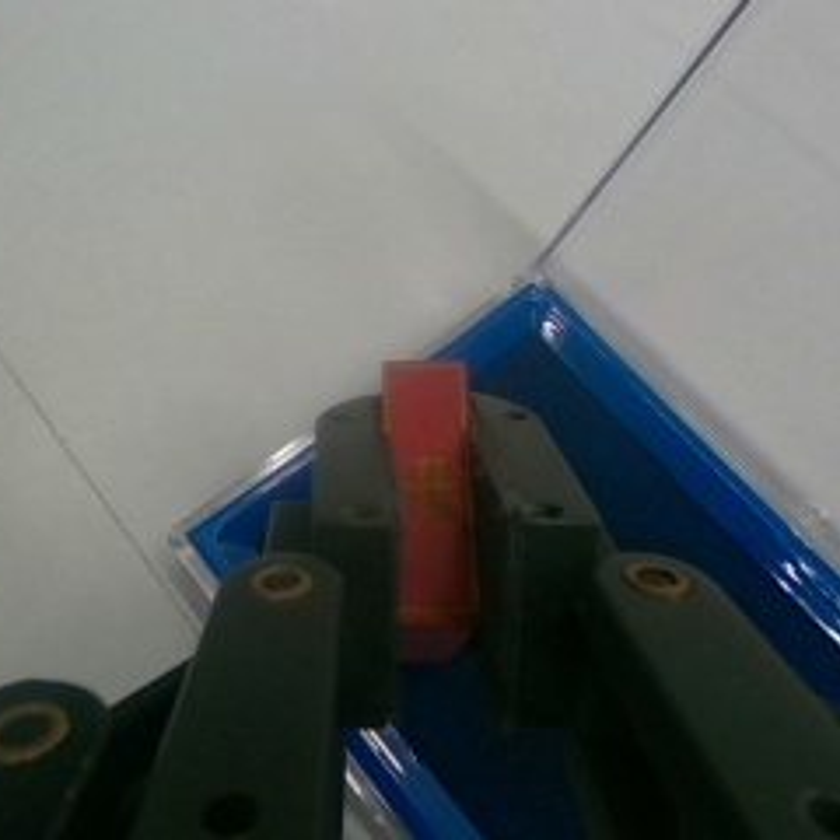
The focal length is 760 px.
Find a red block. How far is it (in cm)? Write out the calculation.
Location: (428, 411)
Edge pixels: (424, 360), (435, 658)
Size in the image = sqrt((435 - 424)^2 + (658 - 360)^2) = 298 px
True size ≈ 4.1 cm
Distance = focal length * true size / size in the image = 760 * 4.1 / 298 = 10.5 cm
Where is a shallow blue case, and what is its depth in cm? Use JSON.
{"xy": [470, 782], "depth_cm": 11.4}
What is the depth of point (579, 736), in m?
0.075
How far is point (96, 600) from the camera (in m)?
0.133
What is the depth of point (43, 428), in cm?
14.5
